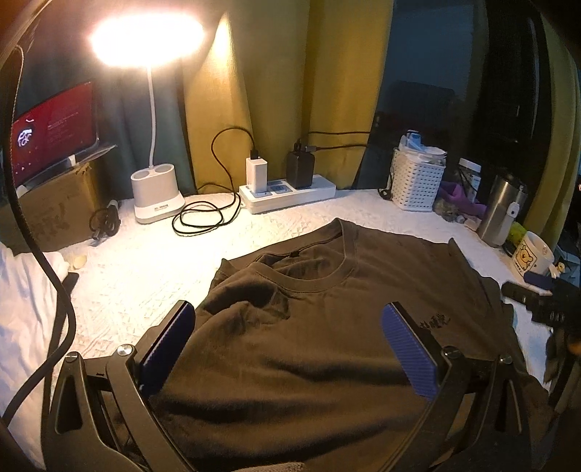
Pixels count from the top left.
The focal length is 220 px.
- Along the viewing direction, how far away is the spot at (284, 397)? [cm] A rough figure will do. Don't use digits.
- Fifteen centimetres
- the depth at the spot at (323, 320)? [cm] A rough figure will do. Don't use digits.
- Twenty-two centimetres
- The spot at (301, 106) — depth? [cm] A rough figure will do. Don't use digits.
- Thirty-seven centimetres
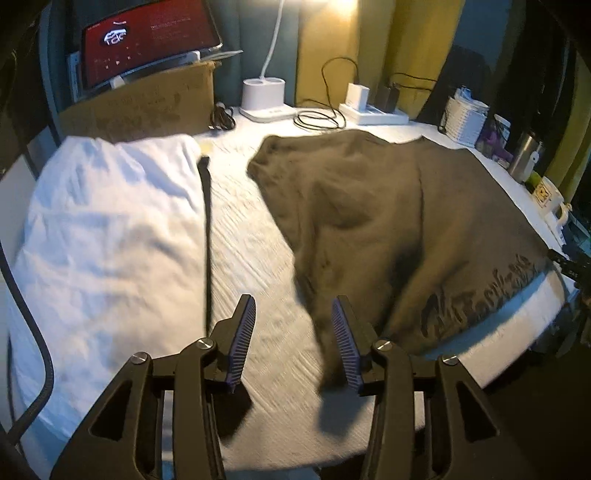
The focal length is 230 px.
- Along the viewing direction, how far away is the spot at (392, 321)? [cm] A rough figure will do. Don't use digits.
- Sixteen centimetres
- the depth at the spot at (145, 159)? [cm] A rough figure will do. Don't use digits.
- Twenty-two centimetres
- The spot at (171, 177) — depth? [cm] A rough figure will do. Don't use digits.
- Twenty-two centimetres
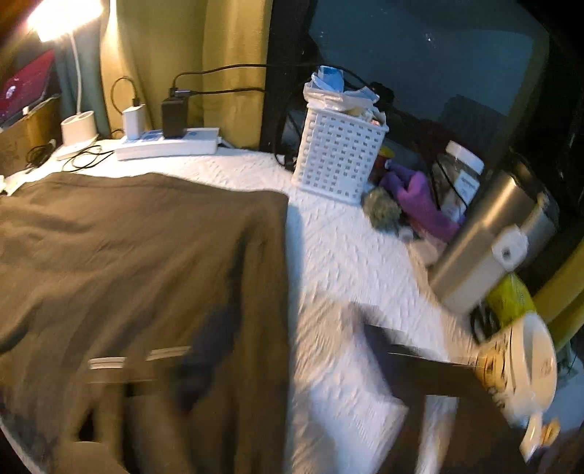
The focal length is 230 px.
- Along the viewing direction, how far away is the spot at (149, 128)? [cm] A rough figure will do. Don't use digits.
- Thirty-two centimetres
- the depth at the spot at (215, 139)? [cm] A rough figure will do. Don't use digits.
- Thirty-two centimetres
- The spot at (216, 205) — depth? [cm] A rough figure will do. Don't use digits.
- Twenty-three centimetres
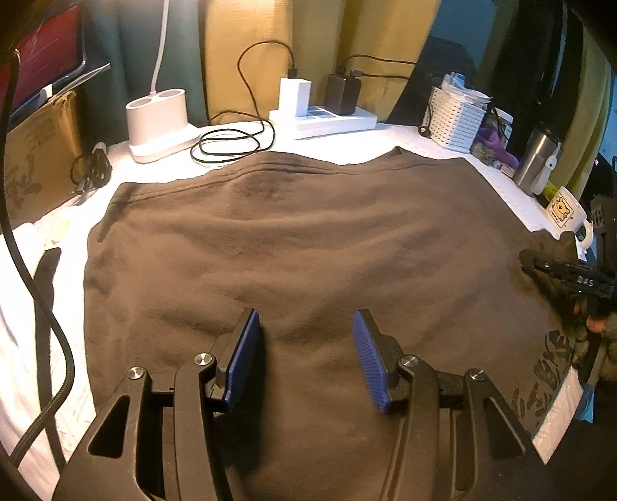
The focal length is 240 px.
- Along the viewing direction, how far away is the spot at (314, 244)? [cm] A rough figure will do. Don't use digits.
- Seventeen centimetres
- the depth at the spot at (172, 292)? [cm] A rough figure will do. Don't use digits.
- Twelve centimetres
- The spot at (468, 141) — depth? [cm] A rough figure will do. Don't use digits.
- Thirty-eight centimetres
